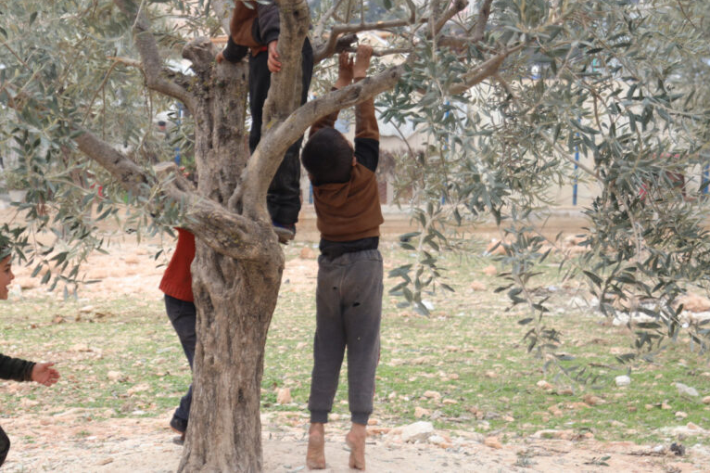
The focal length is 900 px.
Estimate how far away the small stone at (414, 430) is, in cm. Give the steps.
Endpoints: (399, 434), (434, 429)
Actual span ≈ 24.0 cm
Span in pixels = √((434 - 399)² + (434 - 429)²) = 35 px
Distance = focal length · actual span / span in pixels = 900 · 24.0 / 35 = 617.1 cm
